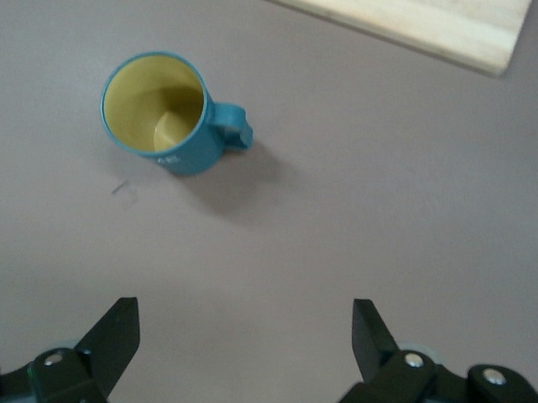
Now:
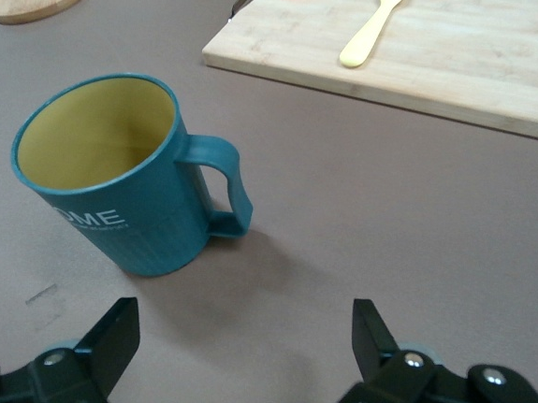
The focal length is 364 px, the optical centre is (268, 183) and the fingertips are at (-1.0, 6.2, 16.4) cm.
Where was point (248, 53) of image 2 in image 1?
out of view
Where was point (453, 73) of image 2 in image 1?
[411, 1]
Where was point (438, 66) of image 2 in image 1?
out of view
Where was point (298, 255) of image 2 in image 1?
[284, 159]
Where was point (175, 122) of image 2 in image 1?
[205, 99]
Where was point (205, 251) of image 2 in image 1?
[222, 157]
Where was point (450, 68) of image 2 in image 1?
out of view
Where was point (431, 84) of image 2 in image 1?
[391, 13]
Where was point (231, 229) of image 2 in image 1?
[239, 145]
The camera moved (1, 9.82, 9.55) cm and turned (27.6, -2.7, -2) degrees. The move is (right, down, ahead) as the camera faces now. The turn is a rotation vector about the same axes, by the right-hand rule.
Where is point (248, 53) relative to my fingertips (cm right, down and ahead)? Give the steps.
In image 1: out of view, so can't triangulate
Depth by eye ≈ 33.9 cm
Right of the camera = (x - centre x) * depth / focal length = (248 - 268) * 33.9 / 364 = -1.9 cm
Down from the camera = (y - centre y) * depth / focal length = (53 - 183) * 33.9 / 364 = -12.1 cm
Offset = (right, down, depth) - fingertips = (-1.9, -12.1, 33.9) - (-1.0, 6.2, 16.4) = (-0.9, -18.3, 17.5) cm
Between the fingers? no
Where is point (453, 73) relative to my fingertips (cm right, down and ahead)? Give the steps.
In image 1: (411, 1)
Lens distortion: small
Corrected for the turn = (411, 1) rotated by (-27.6, 2.7, 2) degrees = (418, 193)
Parallax in y = 193 - 73 = 120 px
Pixels from centre = 193 - 183 = 10 px
Depth = (focal length * move down - pixels from centre * move ahead) / parallax = (364 * 9.82 - 10 * 9.55) / 120 = (3574.48 - 95.5) / 120 = 3478.98 / 120 = 29.0 cm
Right of the camera = (x - centre x) * depth / focal length = (453 - 268) * 29.0 / 364 = 14.7 cm
Down from the camera = (y - centre y) * depth / focal length = (73 - 183) * 29.0 / 364 = -8.8 cm
Offset = (right, down, depth) - fingertips = (14.7, -8.8, 29.0) - (-1.0, 6.2, 16.4) = (15.7, -15.0, 12.6) cm
Between the fingers? no
